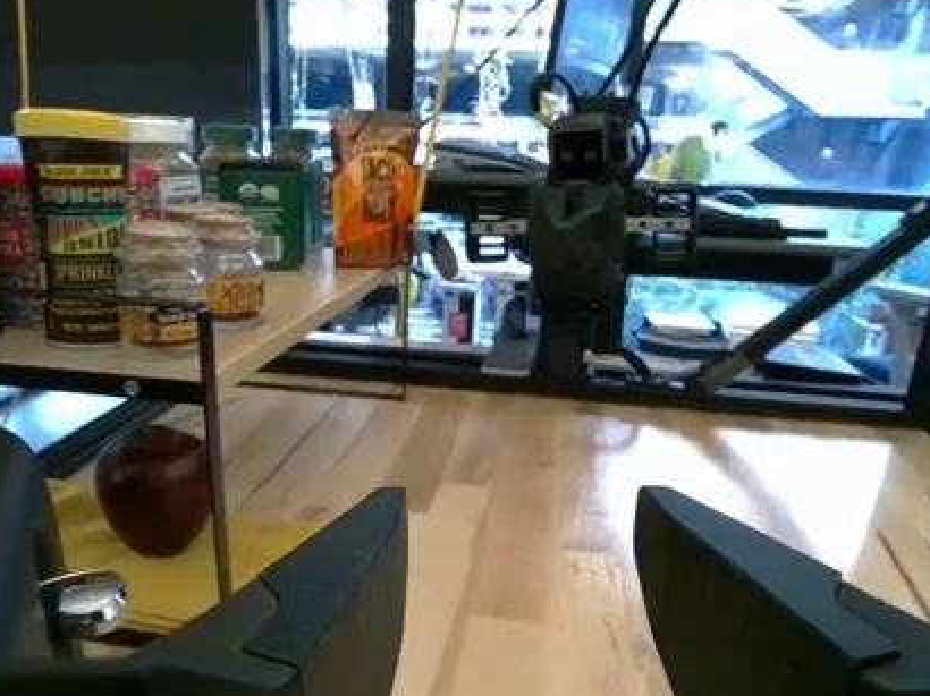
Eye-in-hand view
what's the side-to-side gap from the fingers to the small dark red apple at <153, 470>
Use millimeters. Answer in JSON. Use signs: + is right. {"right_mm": -181}
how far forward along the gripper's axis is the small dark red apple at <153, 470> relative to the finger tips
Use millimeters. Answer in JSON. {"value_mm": 285}
